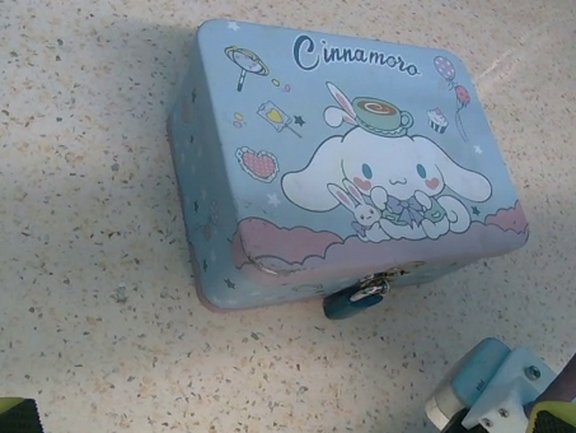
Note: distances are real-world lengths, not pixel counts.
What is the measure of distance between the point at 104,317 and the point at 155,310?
0.025 meters

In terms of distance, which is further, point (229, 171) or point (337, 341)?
point (337, 341)

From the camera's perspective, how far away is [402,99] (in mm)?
273

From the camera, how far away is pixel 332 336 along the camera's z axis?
0.281 m

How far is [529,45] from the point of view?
0.517m

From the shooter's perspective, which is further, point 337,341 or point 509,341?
point 509,341

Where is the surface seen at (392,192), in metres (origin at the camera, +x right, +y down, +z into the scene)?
(0.050, -0.011, 0.242)

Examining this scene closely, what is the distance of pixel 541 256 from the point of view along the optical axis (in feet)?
1.277

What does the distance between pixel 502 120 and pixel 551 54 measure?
14.9 centimetres

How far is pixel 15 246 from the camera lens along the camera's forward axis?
0.229 m

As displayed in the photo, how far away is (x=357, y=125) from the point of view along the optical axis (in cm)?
25.0

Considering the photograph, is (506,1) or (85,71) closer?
(85,71)

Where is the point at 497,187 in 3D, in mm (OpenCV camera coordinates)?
(116, -16, 279)

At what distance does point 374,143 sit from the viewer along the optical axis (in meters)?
0.250

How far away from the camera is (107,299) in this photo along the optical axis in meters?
0.237

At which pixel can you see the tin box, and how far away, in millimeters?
[350, 156], 240 millimeters

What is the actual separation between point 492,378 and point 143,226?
0.181 m

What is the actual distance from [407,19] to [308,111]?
254 millimetres
